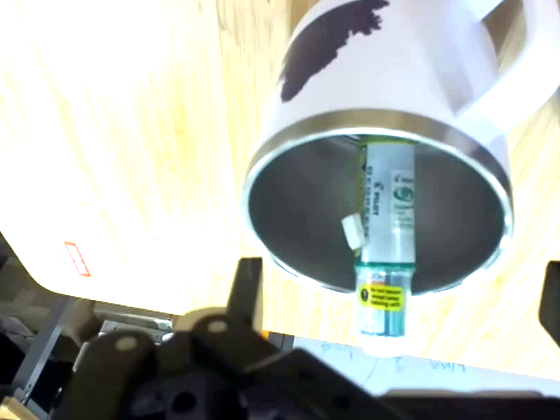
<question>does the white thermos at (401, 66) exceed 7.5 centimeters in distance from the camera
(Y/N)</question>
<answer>Y</answer>
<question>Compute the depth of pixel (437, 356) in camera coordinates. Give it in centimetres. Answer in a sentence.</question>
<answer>That's 42.9 centimeters.</answer>
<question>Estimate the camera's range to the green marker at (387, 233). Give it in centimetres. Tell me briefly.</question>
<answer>Roughly 17.7 centimeters from the viewpoint.</answer>
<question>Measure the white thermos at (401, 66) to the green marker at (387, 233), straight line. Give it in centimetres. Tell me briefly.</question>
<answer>Approximately 5.8 centimeters.</answer>
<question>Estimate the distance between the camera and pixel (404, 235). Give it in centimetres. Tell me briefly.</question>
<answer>17.6 centimeters or so.</answer>
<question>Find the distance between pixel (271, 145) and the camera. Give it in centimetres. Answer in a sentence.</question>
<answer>That's 14.9 centimeters.</answer>
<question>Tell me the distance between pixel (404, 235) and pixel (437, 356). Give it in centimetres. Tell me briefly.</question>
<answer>Best guess: 29.3 centimeters.</answer>
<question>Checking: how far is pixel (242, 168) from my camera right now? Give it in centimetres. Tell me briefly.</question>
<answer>29.7 centimeters.</answer>
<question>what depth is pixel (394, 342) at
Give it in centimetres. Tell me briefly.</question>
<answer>17.5 centimeters from the camera.</answer>
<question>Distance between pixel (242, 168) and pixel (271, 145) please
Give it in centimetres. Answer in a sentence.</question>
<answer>The distance is about 14.9 centimeters.</answer>
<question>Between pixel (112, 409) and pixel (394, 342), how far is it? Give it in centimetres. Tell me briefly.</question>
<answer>Somewhere around 11.0 centimeters.</answer>
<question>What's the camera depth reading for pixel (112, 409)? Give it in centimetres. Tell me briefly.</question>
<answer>Depth: 9.0 centimeters.</answer>
